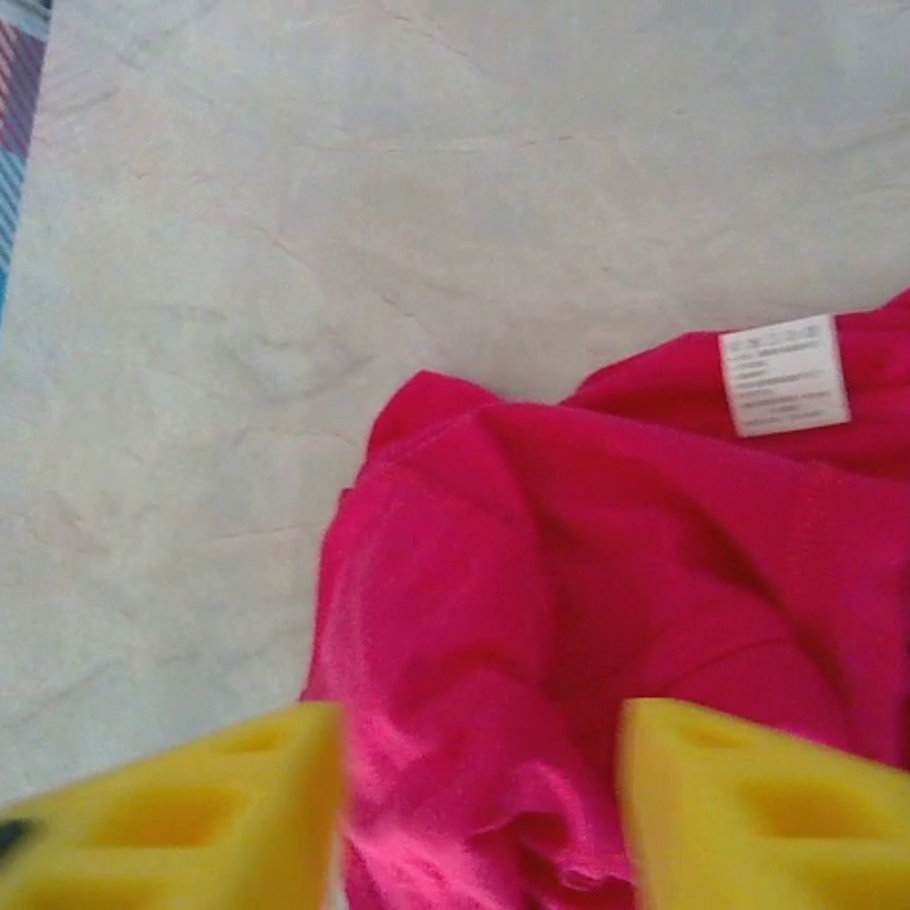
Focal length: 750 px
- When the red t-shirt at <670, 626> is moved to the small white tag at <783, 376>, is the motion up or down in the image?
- up
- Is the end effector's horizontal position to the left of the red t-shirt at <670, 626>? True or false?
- true
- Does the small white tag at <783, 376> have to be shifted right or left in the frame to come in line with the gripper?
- left
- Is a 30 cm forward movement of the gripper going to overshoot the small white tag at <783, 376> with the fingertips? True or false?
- true
